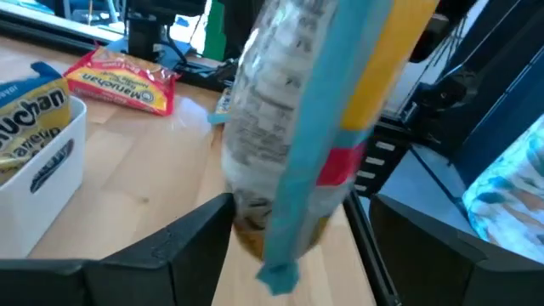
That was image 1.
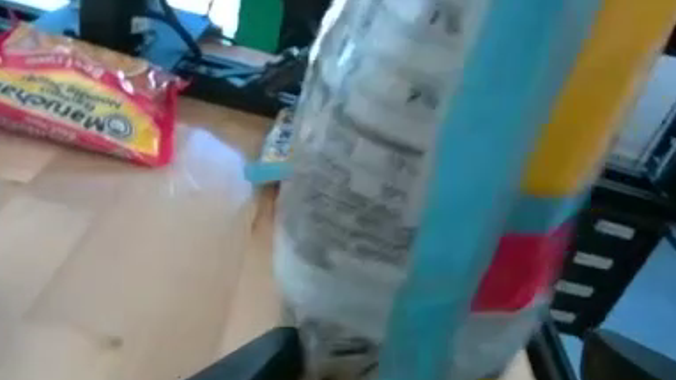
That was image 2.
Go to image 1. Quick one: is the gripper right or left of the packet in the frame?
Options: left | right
right
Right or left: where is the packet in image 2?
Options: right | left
left
